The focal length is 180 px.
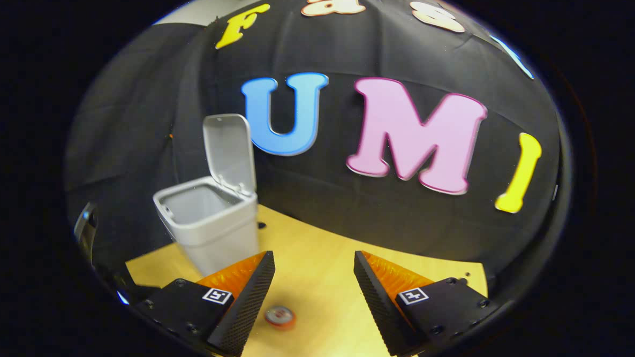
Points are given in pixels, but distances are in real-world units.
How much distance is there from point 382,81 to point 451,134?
236 millimetres

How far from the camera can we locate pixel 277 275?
0.403 m

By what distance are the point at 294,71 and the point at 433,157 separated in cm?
50.2

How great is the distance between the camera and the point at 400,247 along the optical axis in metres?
0.496

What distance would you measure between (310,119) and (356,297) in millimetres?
585

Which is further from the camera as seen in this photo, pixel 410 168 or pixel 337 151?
pixel 337 151

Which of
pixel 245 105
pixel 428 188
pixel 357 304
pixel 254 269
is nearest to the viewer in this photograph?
pixel 254 269

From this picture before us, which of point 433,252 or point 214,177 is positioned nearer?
point 214,177

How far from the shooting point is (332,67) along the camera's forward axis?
40.3 centimetres

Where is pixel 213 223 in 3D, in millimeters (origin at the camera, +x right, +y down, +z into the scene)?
(-171, 85, 234)

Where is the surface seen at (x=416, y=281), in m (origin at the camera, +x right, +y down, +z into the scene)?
(0.065, 0.075, 0.076)

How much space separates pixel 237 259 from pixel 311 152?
1.296 ft

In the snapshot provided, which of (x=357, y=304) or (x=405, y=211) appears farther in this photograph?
(x=405, y=211)

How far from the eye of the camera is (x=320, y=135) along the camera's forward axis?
48.9 cm

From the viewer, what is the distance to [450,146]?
0.330 m

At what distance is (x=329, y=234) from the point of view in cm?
61.9

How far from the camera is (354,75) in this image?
387mm

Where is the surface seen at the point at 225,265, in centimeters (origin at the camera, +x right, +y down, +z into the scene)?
(-18.9, 20.4, 27.4)

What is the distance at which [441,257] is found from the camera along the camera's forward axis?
1.394 feet

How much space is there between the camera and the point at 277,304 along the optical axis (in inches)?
11.91

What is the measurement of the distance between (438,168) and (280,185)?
21.22 inches

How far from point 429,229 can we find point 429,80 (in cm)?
49.2

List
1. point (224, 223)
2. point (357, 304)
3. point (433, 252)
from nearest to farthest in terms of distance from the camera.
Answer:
point (224, 223), point (357, 304), point (433, 252)
